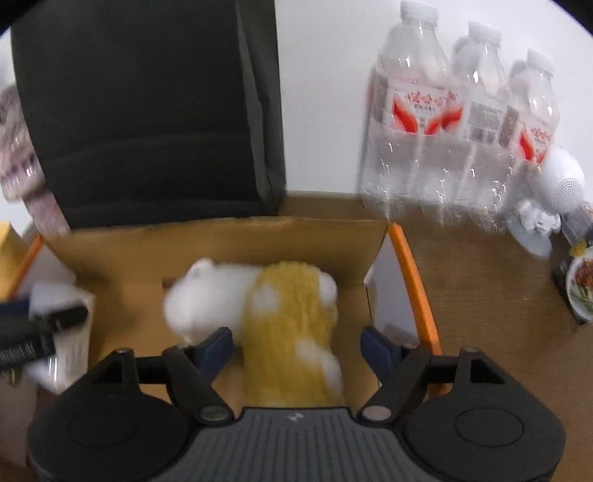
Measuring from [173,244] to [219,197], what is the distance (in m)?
0.051

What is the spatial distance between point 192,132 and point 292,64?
128 mm

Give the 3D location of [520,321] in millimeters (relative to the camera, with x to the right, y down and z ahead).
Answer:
(214, 51, 195)

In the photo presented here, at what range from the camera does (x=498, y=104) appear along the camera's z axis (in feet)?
0.552

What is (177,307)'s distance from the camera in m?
0.168

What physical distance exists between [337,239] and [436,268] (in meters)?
0.123

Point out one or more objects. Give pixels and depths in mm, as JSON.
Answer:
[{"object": "plush toy", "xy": [274, 315], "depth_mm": 148}]

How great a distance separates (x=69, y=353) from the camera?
0.482 ft

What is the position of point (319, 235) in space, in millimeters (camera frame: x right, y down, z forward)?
(15, -21, 179)

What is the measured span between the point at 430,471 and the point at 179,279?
0.741 feet

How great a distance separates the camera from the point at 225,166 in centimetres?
18.2

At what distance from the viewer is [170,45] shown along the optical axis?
0.114 metres

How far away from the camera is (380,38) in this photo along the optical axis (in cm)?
17.4

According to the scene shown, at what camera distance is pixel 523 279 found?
0.225 meters

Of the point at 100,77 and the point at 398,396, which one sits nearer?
the point at 398,396

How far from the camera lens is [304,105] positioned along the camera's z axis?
24.3 cm

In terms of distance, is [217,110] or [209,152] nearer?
[217,110]

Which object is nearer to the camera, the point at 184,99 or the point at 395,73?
the point at 184,99
